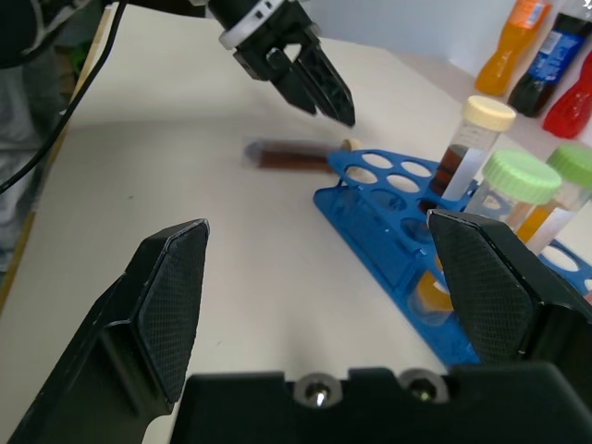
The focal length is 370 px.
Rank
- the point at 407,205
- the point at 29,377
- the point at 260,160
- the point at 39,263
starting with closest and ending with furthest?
1. the point at 29,377
2. the point at 39,263
3. the point at 407,205
4. the point at 260,160

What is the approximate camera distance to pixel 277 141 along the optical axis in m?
0.332

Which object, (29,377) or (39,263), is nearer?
(29,377)

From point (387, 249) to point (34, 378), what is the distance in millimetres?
213

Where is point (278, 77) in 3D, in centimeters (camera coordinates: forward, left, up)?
(30.5, 1.0, 12.0)

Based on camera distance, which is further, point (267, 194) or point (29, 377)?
point (267, 194)

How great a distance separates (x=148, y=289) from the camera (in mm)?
66

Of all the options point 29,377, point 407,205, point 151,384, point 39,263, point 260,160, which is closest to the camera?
point 151,384

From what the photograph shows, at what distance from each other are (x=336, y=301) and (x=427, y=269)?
62 millimetres

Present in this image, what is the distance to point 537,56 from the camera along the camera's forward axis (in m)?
0.669

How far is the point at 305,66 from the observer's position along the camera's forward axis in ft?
0.973

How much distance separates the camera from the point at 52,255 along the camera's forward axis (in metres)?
0.219

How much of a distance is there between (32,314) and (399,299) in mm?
217

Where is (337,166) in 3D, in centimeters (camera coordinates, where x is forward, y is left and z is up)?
(28.7, -3.6, 4.2)

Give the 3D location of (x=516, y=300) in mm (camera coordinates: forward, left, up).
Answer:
(66, -41, -14)

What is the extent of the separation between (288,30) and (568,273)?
0.269 m

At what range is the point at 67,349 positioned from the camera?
0.188ft

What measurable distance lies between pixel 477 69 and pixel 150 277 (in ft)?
3.225

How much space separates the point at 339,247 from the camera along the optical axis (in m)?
0.285

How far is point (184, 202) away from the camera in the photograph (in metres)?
0.282

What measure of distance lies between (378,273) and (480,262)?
19.1 centimetres

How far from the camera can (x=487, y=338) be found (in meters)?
0.075

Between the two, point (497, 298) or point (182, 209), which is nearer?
point (497, 298)
